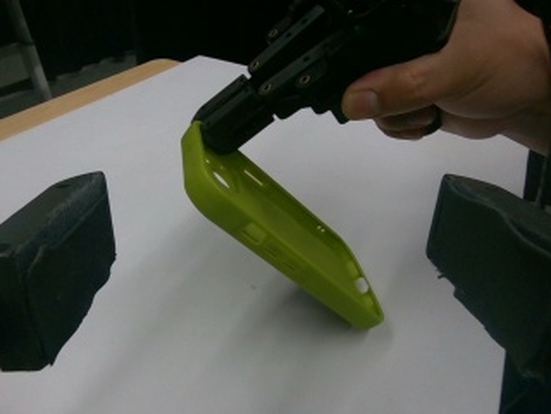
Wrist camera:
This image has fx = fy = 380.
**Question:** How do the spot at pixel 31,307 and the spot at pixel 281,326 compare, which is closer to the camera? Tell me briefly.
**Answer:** The spot at pixel 31,307.

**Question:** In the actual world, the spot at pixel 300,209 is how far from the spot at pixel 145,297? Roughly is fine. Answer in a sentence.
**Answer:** It comes to 12cm.

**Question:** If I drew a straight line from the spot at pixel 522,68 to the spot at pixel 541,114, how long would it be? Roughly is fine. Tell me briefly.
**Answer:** Approximately 4cm.

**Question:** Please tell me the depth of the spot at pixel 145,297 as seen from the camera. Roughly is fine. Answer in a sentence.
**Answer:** It's 25cm away.

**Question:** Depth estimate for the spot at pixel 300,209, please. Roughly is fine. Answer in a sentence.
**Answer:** It's 25cm away.

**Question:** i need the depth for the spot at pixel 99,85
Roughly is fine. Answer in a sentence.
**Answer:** I'd say 57cm.

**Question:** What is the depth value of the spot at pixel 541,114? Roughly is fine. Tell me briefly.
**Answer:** Depth: 21cm.

